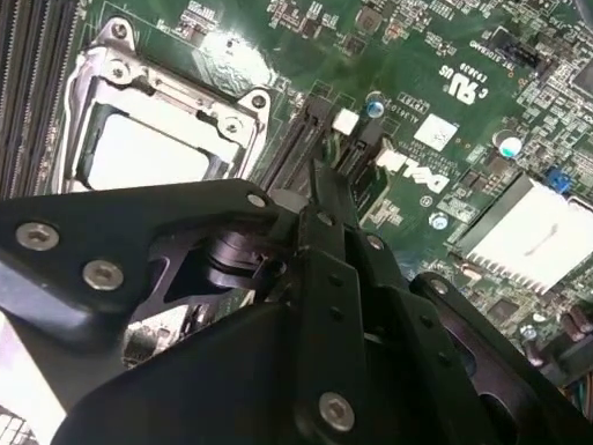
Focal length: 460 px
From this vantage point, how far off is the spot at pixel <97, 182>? Approx. 192 millimetres
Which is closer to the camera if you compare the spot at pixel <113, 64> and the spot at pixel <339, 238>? The spot at pixel <339, 238>
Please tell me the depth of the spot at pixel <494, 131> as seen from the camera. Approx. 177 millimetres
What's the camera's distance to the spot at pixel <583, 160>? Approx. 183 millimetres
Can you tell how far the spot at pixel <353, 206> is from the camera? Approx. 152 millimetres
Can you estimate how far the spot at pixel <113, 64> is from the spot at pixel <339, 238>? Approx. 108 millimetres
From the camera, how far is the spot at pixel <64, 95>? Approx. 175 millimetres
